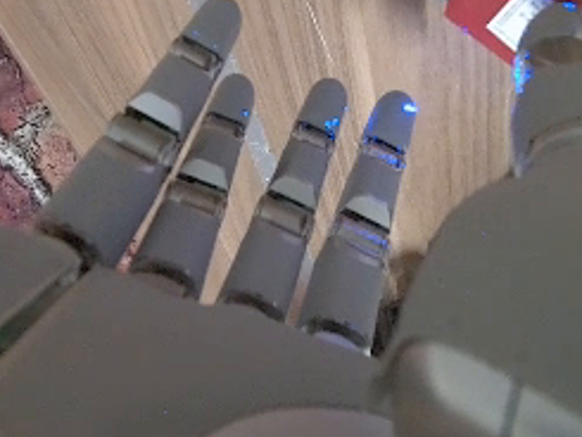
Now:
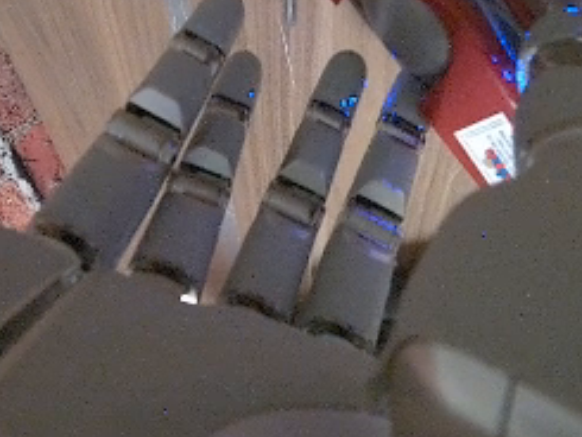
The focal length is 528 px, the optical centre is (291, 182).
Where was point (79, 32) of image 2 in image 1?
[127, 90]
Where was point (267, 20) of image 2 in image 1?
[293, 0]
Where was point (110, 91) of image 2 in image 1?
hidden
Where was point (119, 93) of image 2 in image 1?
hidden
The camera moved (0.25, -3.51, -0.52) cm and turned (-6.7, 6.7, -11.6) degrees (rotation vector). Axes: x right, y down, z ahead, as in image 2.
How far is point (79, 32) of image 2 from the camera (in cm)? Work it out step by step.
Match in image 1: (127, 90)
Lens distortion: small, but non-square pixels can throw off triangulation
Depth by eye ≈ 34.4 cm
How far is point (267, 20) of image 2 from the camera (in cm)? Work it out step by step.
Match in image 1: (293, 0)
Lens distortion: small, but non-square pixels can throw off triangulation
Depth by eye ≈ 21.6 cm
